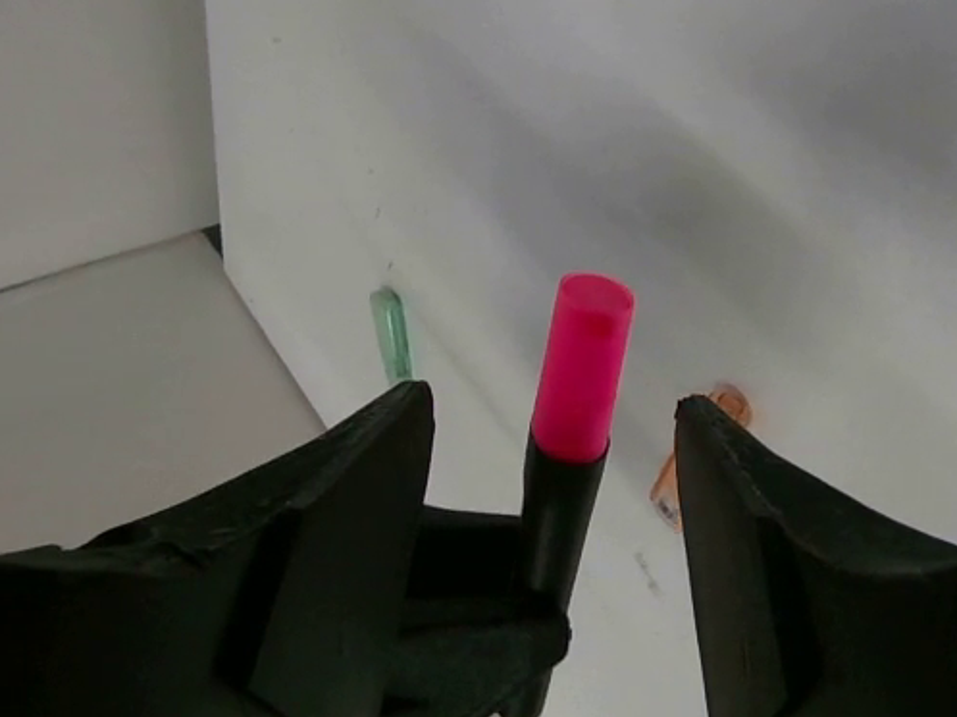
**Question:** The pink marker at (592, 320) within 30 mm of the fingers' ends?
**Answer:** yes

